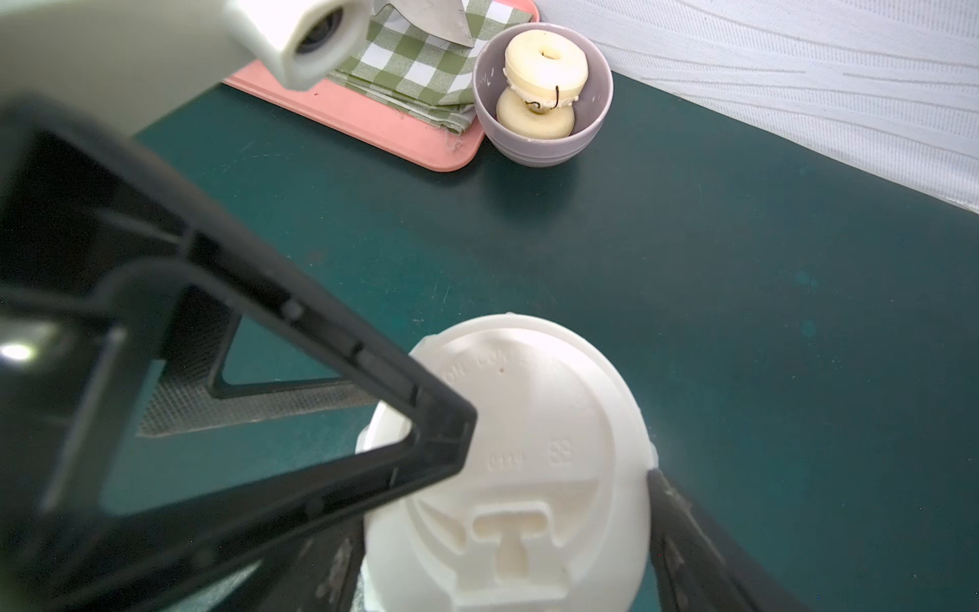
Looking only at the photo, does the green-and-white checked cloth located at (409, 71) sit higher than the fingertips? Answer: Yes.
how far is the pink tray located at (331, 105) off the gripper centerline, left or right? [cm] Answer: That's 17.0 centimetres left.
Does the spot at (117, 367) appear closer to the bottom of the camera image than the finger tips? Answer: No.
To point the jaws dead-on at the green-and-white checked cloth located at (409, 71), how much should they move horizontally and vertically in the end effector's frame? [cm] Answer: Move 9.3 centimetres left and 13.0 centimetres up.
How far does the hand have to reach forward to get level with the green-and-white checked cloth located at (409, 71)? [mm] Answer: Estimated 368 millimetres.
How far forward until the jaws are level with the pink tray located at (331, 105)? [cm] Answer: 33.6 centimetres more.
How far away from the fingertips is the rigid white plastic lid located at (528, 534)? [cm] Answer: roughly 1.3 centimetres
